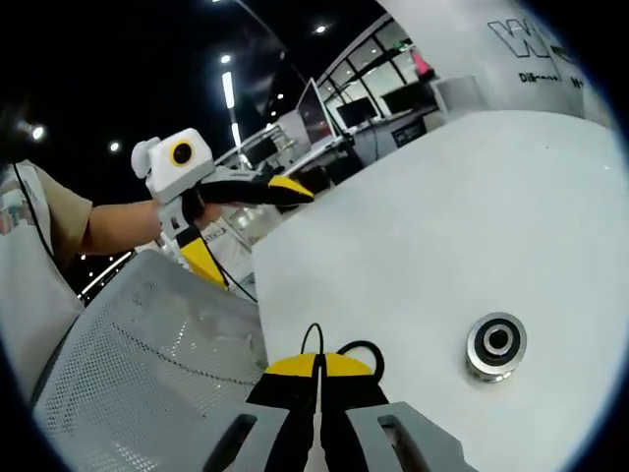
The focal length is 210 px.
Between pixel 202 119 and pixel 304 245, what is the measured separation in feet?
12.592

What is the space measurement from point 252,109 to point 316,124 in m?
3.969

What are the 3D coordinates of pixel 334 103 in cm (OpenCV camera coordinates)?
(37.8, -315.8, 370.5)

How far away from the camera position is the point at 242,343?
23.6 centimetres

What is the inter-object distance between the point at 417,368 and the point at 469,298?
0.068 metres

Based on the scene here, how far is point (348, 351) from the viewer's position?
15.5 centimetres

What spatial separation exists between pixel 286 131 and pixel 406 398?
4.973 m

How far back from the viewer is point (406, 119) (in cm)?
155.6

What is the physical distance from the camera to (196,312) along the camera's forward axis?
0.227 meters

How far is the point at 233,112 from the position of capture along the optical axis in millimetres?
2908

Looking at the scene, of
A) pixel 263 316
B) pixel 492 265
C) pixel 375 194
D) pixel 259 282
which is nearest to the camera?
pixel 492 265

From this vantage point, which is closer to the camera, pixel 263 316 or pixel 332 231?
pixel 263 316

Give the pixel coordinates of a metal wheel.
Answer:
[495,345]

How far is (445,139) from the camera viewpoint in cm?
47.1

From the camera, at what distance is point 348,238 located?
0.303m

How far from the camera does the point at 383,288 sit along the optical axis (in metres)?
0.190

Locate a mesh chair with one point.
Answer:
[146,363]

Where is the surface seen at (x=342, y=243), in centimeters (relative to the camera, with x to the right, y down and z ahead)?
(3.7, -0.9, 30.0)

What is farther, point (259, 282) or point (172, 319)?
point (259, 282)
